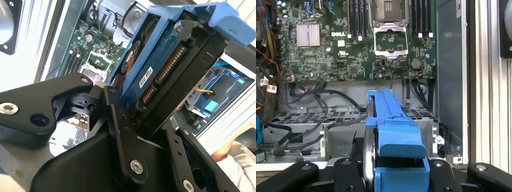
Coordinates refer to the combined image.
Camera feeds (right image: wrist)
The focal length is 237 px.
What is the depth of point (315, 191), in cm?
9.3
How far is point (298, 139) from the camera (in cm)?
39.4
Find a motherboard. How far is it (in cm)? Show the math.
Location: (359, 6)
Opposite edges: (275, 4), (434, 2)
Apparent span = sqrt((434 - 275)**2 + (4 - 2)**2) = 159 px
Physical span ~ 31.0 cm
Distance = focal length * physical span / apparent span = 237 * 31.0 / 159 = 46.2 cm
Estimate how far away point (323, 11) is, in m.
0.423
